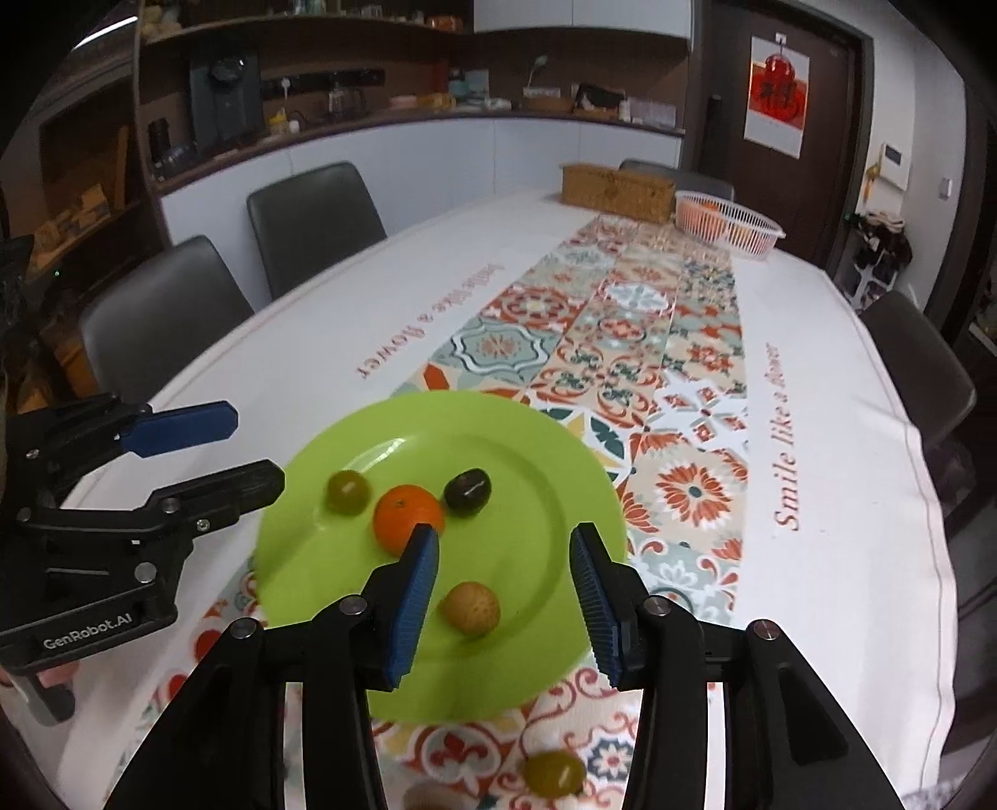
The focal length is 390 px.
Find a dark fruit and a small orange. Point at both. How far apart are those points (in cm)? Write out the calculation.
Dark fruit: pixel (468, 490), depth: about 21.7 cm
Small orange: pixel (403, 507), depth: about 19.8 cm
Gap in the image plane: about 3.4 cm
Depth gap = 21.7 - 19.8 = 1.9 cm
Straight-line distance = sqrt(gap in the image plane^2 + depth gap^2) = sqrt(3.4^2 + 1.9^2) = 3.9 cm
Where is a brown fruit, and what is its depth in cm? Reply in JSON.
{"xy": [472, 609], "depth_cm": 16.9}
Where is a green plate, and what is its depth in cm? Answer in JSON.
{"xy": [316, 555], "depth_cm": 20.3}
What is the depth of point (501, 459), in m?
0.255
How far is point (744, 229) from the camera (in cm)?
58.9
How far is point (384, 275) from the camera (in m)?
0.495
